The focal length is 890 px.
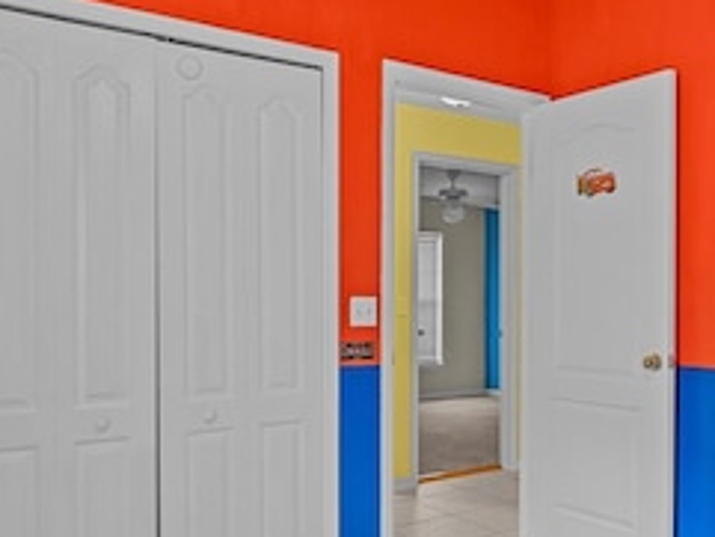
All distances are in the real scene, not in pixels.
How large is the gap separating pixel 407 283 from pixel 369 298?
2.14 metres

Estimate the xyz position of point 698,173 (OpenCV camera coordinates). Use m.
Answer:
(1.36, -0.38, 3.37)

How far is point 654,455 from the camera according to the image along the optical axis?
11.3 feet

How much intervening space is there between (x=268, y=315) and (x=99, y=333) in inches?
24.2

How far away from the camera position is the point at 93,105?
3.10 meters

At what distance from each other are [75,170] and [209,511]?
4.19 ft

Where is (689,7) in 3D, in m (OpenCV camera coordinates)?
(1.34, -1.05, 3.43)

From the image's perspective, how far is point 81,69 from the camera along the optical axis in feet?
10.1

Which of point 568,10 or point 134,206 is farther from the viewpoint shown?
point 568,10

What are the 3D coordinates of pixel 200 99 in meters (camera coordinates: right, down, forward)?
(-0.54, -0.60, 3.29)

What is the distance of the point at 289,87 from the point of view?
3471 millimetres

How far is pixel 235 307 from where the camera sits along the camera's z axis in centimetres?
336

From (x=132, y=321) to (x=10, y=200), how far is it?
0.54 meters

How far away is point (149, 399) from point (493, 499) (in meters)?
2.72

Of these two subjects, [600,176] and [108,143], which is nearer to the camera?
[108,143]

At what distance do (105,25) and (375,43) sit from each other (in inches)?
41.8

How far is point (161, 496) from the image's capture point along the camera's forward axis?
3210 millimetres

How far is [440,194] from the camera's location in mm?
8965

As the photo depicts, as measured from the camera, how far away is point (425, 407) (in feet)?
32.3

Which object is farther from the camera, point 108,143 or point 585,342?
point 585,342

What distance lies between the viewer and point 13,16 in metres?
2.98
